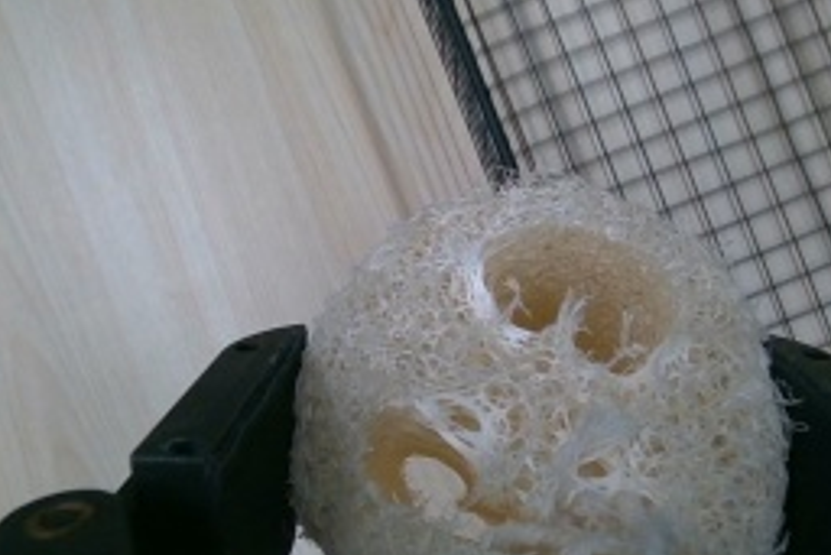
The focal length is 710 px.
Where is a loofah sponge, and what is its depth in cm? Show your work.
Position in the image: (540, 443)
Edge pixels: (299, 401), (782, 430)
Size in the image = √((782 - 299)² + (430 - 401)²) = 484 px
True size ≈ 5.7 cm
Depth = focal length · true size / size in the image = 710 · 5.7 / 484 = 8.4 cm
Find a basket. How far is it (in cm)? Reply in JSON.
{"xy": [822, 86], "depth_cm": 25.2}
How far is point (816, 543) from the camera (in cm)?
7.9
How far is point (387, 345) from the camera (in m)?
0.08
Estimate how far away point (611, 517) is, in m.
0.07
